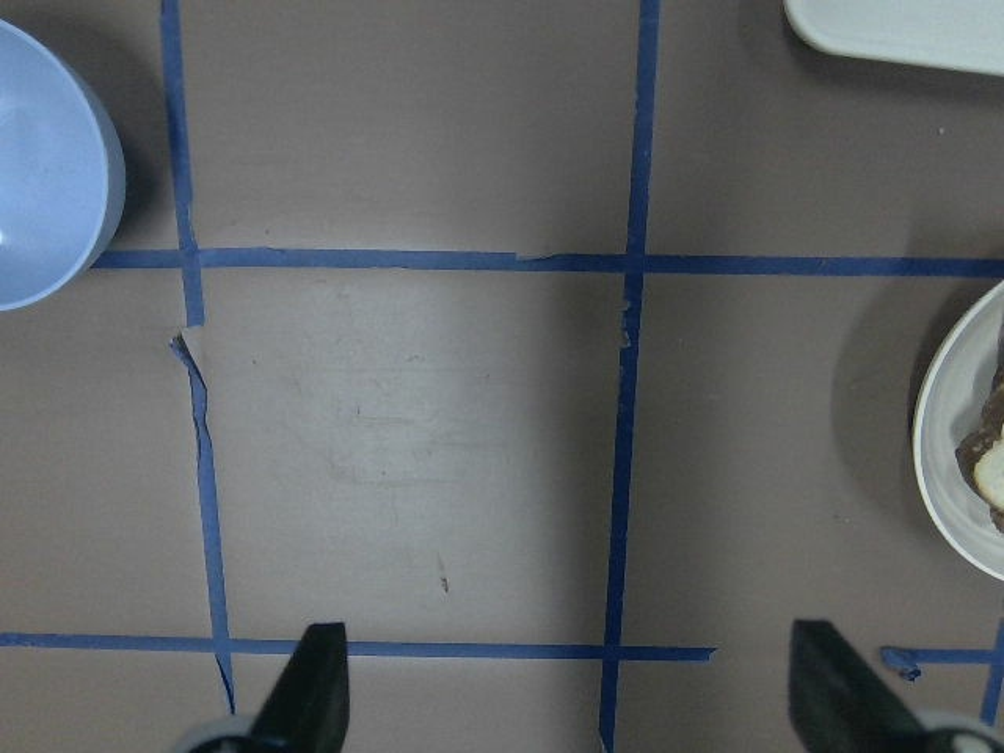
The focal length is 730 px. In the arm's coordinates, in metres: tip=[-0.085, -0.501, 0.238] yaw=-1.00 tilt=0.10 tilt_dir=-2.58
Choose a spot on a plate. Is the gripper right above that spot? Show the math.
Plate: at (960, 375)
Where the gripper would land: (530, 384)
Offset right in the picture: about 0.239 m
Offset up in the picture: about 0.001 m
Picture right, in the arm's axes = (cos(yaw), sin(yaw)) = (cos(-1.00), sin(-1.00)) = (0.540, -0.841)
Picture up, in the arm's axes = (-sin(yaw), cos(yaw)) = (0.841, 0.540)
Move = offset right * picture right + offset up * picture up = 0.239 * (0.540, -0.841) + 0.001 * (0.841, 0.540) = (0.130, -0.200) m
Goal = tip + move = (-0.085, -0.501) + (0.130, -0.200) = (0.045, -0.701) m
Length of the move = sqrt(0.130^2 + (-0.200)^2) = 0.239 m
Lined up (within 0.02 m)? 0.239 >= 0.02, so no
